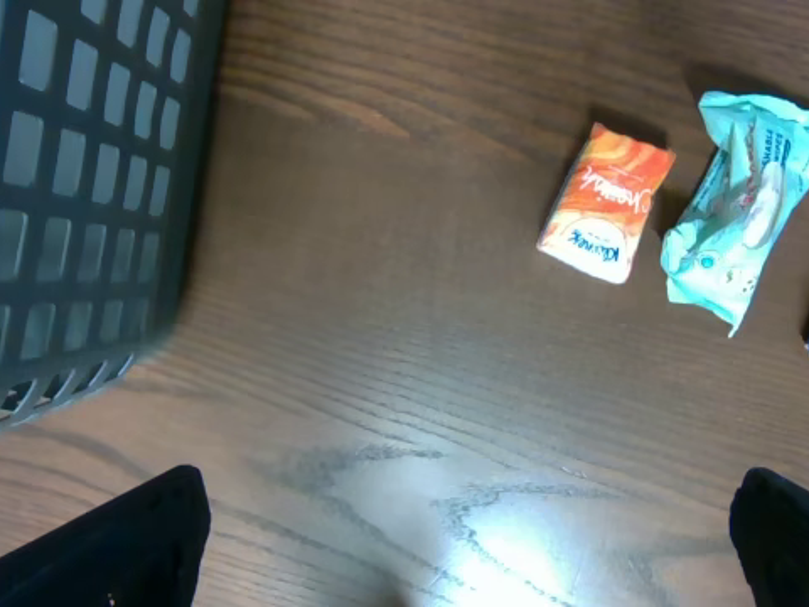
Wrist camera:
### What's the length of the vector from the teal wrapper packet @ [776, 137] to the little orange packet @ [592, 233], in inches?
~4.0in.

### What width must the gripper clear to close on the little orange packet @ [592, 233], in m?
~0.046m.

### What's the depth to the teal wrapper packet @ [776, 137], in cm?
~27.1cm.

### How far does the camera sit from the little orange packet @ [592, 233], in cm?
~28.6cm.

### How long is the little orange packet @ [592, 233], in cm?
~7.2cm.

